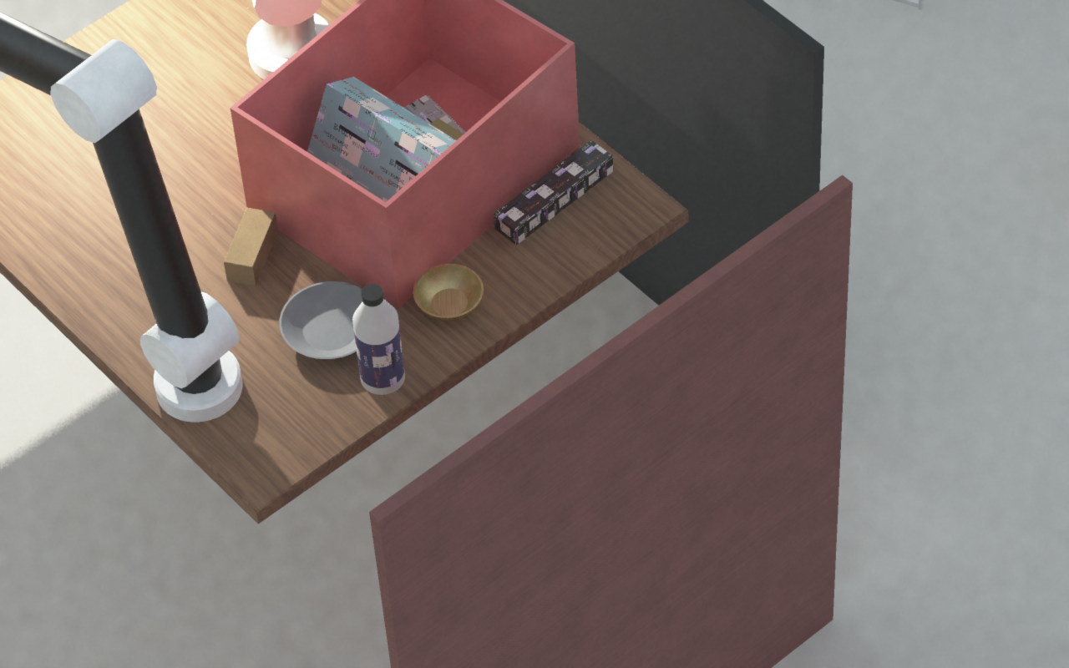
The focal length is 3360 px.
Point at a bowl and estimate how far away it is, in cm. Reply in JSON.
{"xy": [448, 291], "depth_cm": 480.8}
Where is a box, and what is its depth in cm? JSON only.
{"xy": [553, 192], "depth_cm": 487.5}
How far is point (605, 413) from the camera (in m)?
4.407
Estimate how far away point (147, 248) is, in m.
4.467
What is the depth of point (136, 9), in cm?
519.6
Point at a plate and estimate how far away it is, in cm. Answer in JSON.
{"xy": [321, 320], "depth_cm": 478.5}
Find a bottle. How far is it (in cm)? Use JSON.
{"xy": [378, 342], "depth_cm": 461.1}
